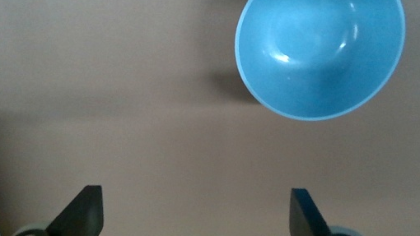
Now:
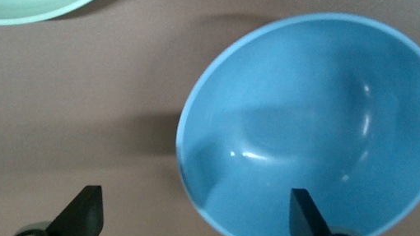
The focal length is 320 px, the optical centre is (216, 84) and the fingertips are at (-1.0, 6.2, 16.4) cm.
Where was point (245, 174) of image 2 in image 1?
[273, 70]
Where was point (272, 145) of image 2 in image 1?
[290, 51]
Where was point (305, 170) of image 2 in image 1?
[312, 67]
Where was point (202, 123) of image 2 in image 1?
[247, 33]
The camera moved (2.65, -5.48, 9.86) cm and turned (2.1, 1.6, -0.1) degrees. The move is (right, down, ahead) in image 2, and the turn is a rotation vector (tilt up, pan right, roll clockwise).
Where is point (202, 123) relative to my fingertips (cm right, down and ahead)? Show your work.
Match in image 1: (247, 33)
Lens distortion: small
With the camera's turn undone = (247, 33) rotated by (-2.1, -1.6, 0.1) degrees = (238, 45)
Disparity in y = 45 - 123 = -78 px
Pixels from centre = 45 - 84 = -39 px
Depth = (focal length * move down - pixels from centre * move ahead) / disparity = (320 * (-5.48) - (-39) * 9.86) / (-78) = (-1753.6 - (-384.54)) / (-78) = -1369.06 / (-78) = 17.6 cm
Right of the camera = (x - centre x) * depth / focal length = (202 - 216) * 17.6 / 320 = -0.8 cm
Down from the camera = (y - centre y) * depth / focal length = (123 - 84) * 17.6 / 320 = 2.1 cm
From the fingertips = (right, down, depth) - fingertips = (-0.8, 2.1, 17.6) - (-1.0, 6.2, 16.4) = (0.2, -4.1, 1.2) cm
Would the fingertips close on that exact spot? no
